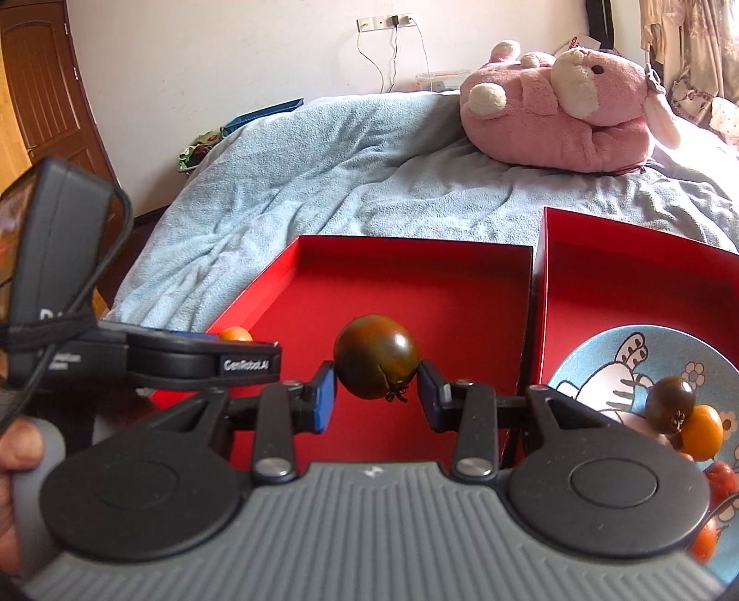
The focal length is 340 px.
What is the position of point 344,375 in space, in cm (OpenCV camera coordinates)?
(-1.3, 3.8, 14.0)

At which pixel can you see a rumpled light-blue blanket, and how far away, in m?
(324,176), 0.551 m

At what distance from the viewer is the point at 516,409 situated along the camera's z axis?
8.8 cm

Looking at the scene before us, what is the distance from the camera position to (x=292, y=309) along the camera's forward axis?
0.322 m

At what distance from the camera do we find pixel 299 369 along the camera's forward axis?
0.262 metres

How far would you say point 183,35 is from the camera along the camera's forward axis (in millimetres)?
1477

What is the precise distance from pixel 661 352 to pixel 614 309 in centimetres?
6.1

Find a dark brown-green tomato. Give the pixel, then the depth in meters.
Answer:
[377, 356], 0.135 meters

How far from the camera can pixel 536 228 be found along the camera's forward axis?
15.06 inches

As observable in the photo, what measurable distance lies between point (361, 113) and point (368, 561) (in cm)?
61.0

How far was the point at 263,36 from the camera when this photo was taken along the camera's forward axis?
1597 mm

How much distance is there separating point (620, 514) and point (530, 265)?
26.4cm

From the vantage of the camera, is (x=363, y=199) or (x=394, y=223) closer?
(x=394, y=223)

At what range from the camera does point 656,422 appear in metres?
0.153

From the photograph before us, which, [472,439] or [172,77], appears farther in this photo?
[172,77]

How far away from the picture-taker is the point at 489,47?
1.717 m

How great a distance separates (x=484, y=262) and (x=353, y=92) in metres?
1.981

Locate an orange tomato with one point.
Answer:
[702, 432]

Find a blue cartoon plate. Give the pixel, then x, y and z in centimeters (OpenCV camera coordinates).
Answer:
(601,356), at (15.5, 4.9, 19.5)

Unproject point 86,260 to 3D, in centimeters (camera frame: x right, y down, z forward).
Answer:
(-9.6, -0.8, 8.4)

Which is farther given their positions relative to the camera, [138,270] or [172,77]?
[172,77]
